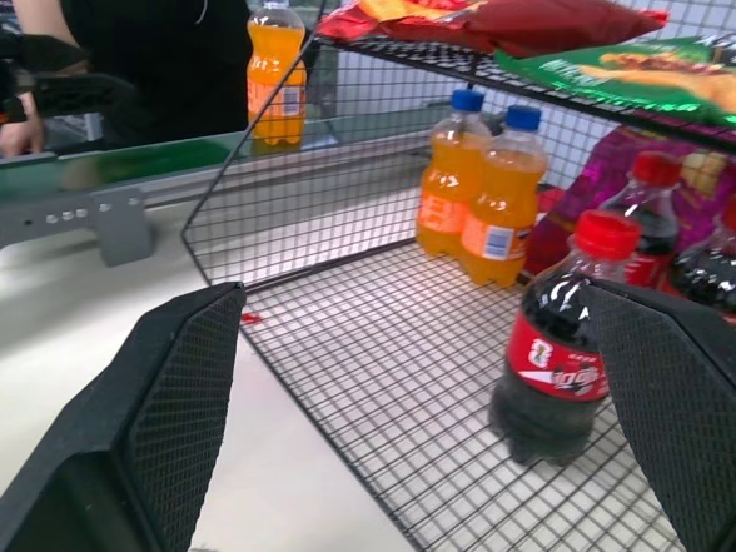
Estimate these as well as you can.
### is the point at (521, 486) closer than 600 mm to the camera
Yes.

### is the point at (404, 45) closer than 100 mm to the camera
No.

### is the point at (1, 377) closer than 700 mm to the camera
Yes.

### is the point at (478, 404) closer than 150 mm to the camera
No.

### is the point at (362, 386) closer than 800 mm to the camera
Yes.

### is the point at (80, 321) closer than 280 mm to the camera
No.

